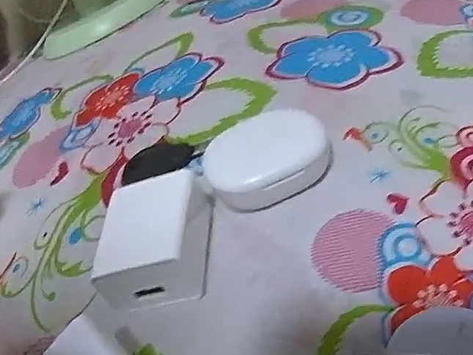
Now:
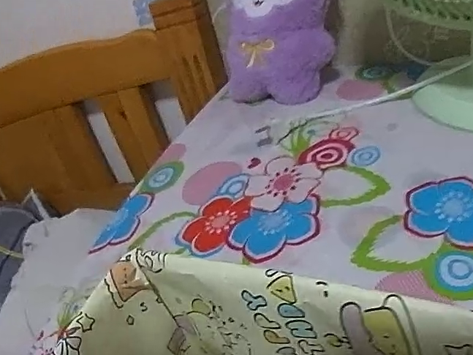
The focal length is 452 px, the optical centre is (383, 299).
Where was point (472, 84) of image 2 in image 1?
[79, 17]
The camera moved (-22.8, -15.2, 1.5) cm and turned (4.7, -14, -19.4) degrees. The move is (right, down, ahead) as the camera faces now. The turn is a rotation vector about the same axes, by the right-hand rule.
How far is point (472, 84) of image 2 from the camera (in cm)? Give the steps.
Match in image 1: (79, 17)
Lens distortion: too large to triangulate
Estimated depth ≈ 43.4 cm
